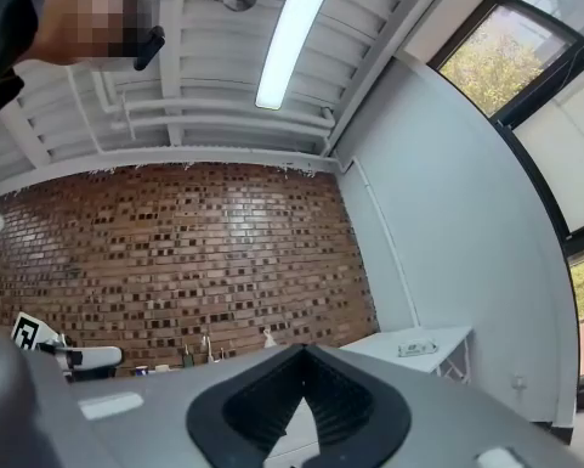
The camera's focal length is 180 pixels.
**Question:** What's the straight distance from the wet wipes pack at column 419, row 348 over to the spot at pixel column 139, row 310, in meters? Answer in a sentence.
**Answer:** The distance of the wet wipes pack at column 419, row 348 from the spot at pixel column 139, row 310 is about 1.601 m.

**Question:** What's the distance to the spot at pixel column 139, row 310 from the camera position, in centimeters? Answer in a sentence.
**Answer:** Looking through the camera, the spot at pixel column 139, row 310 is about 95.0 cm away.

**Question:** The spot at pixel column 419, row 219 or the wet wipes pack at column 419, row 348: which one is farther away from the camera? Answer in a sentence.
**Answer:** Of the spot at pixel column 419, row 219 and the wet wipes pack at column 419, row 348, the one sitting further away is the spot at pixel column 419, row 219.

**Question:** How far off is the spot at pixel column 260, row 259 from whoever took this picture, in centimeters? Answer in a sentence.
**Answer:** In camera coordinates, the spot at pixel column 260, row 259 has a depth of 136.0 cm.

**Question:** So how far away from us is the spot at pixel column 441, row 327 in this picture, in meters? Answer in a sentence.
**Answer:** Measured from the camera, the spot at pixel column 441, row 327 is 0.860 m away.

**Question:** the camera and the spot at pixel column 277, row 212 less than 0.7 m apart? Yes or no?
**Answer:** no

